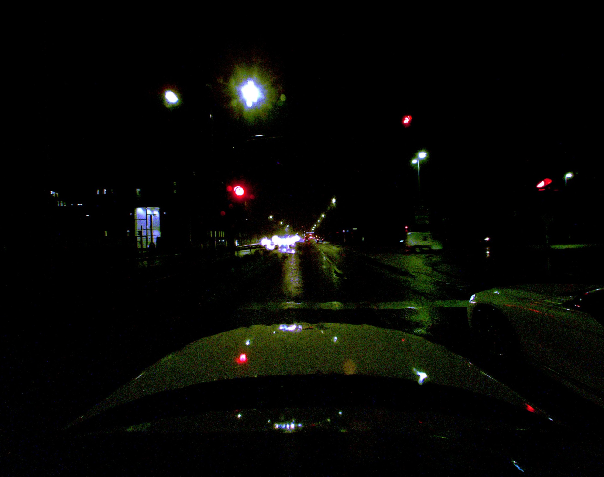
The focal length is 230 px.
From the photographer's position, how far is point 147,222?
2832cm

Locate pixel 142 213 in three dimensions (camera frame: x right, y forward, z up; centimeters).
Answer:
(-2020, 2792, 291)

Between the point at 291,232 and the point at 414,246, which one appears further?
the point at 291,232

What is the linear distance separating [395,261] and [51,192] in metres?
13.7

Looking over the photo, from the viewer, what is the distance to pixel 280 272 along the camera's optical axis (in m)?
9.97

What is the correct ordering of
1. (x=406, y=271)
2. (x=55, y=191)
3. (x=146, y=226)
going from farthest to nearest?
(x=146, y=226)
(x=406, y=271)
(x=55, y=191)

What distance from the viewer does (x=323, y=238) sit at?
2258 inches

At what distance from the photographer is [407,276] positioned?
28.3 feet

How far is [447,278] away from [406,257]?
25.3ft

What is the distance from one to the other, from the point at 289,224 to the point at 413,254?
27.5 metres

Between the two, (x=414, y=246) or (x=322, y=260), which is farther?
(x=414, y=246)

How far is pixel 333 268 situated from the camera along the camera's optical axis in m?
10.9

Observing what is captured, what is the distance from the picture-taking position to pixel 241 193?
8800 mm

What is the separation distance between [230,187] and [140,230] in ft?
81.3

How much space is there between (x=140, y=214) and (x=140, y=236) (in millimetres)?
2769

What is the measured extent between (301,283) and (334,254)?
11.6m

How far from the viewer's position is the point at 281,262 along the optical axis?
559 inches

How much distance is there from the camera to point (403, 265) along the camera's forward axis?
1169cm

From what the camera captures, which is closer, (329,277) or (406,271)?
(329,277)

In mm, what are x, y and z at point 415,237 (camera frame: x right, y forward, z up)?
(9372, 19350, -61)

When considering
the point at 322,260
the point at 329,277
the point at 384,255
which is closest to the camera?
the point at 329,277

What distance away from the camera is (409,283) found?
7388 mm

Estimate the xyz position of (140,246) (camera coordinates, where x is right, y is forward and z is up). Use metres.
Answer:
(-19.86, 27.10, -1.11)
